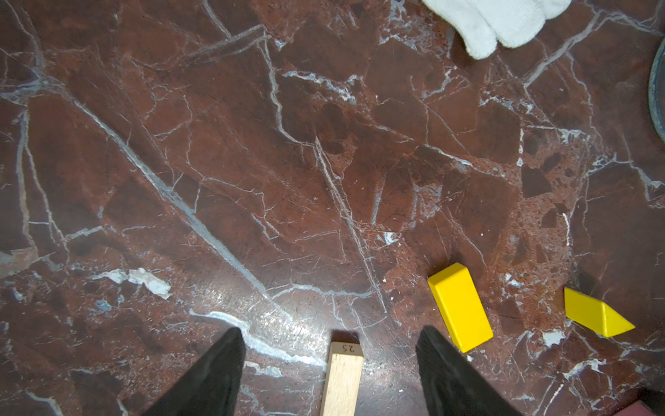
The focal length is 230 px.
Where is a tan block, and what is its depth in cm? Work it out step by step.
Location: (341, 382)
Opposite edges: (326, 377), (359, 382)
Size in the image = √((359 − 326)² + (382 − 377)²) = 33 px
True size ≈ 2.6 cm
Depth = focal length × true size / size in the image = 230 × 2.6 / 33 = 18.1 cm
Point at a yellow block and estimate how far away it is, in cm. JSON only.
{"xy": [458, 309], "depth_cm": 18.0}
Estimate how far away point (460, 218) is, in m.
0.189
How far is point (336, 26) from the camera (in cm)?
16.9
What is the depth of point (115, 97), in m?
0.161
